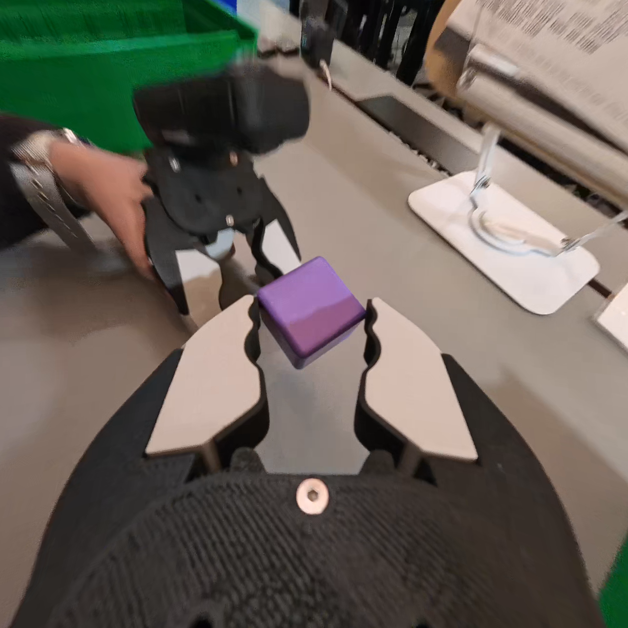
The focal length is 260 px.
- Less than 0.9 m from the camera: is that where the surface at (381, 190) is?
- Yep.
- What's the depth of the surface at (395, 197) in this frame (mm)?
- Its depth is about 368 mm.
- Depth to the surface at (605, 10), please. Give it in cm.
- I'd estimate 17.5 cm.
